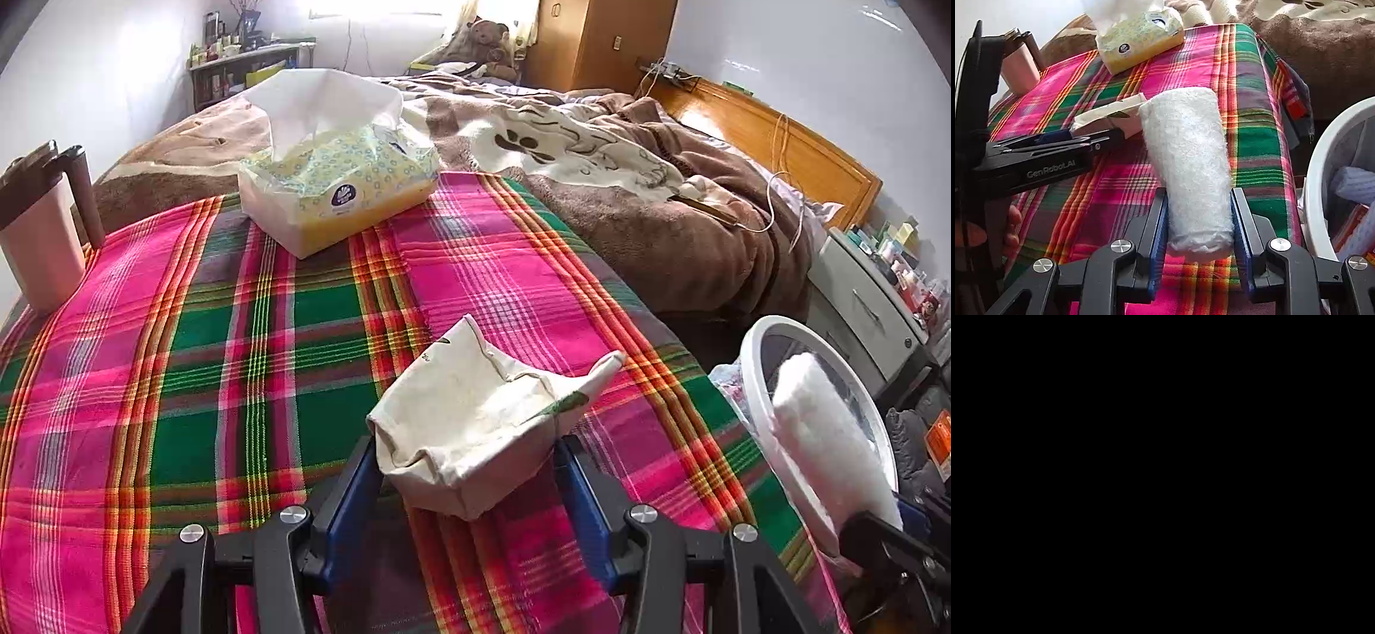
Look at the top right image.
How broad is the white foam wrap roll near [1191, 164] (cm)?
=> 3.2
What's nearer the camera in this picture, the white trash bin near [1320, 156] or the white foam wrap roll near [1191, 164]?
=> white foam wrap roll
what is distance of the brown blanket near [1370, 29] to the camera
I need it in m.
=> 0.451
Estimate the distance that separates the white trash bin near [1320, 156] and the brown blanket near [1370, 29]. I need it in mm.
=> 468
